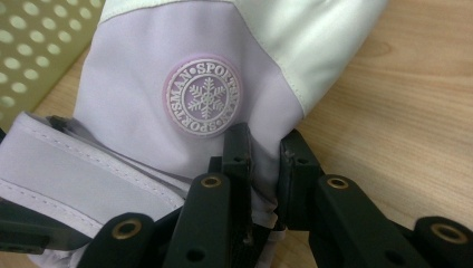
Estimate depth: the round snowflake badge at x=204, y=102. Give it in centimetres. About 8.9 centimetres
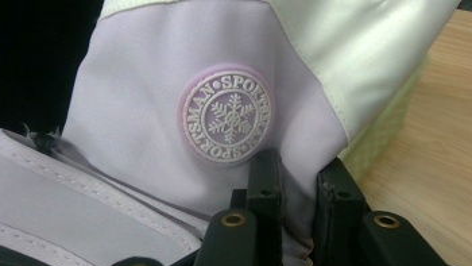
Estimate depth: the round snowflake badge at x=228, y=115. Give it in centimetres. About 9.0 centimetres
